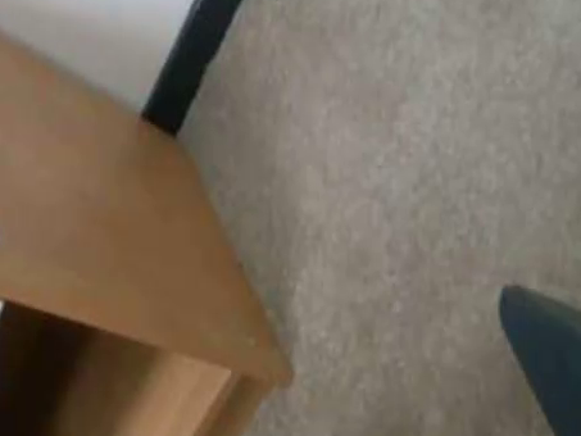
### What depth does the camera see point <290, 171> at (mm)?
673 mm

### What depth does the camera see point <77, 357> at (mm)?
719 mm

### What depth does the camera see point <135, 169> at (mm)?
657 mm

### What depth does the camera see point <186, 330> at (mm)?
513 mm

